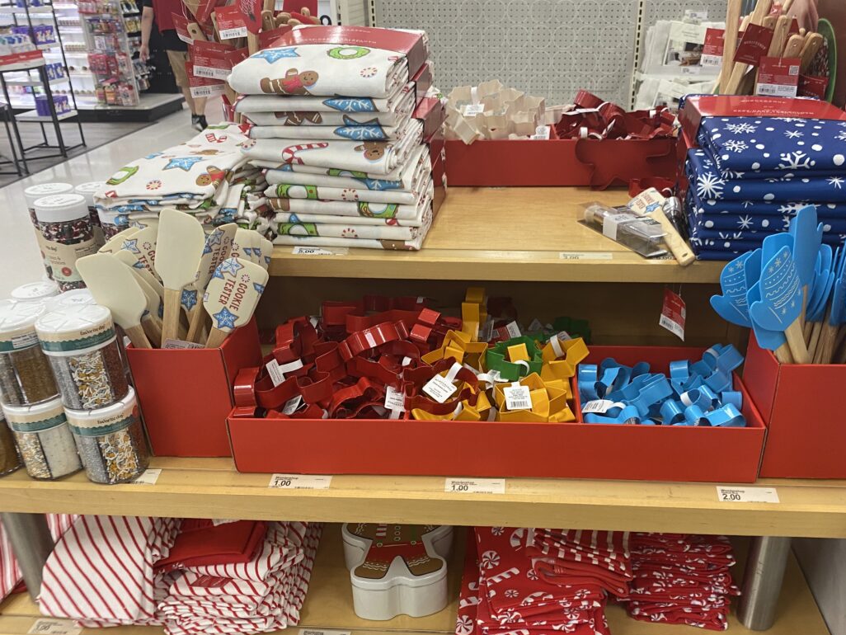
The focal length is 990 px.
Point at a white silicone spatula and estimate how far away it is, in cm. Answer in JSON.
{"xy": [176, 263], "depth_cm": 109.7}
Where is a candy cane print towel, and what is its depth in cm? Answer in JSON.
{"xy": [321, 71], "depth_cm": 108.6}
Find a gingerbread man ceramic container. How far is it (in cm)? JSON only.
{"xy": [397, 568], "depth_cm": 128.1}
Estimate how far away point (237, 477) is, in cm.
114.3
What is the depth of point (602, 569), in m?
1.246
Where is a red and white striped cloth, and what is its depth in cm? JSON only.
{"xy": [108, 570], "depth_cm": 120.0}
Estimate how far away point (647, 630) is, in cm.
128.6
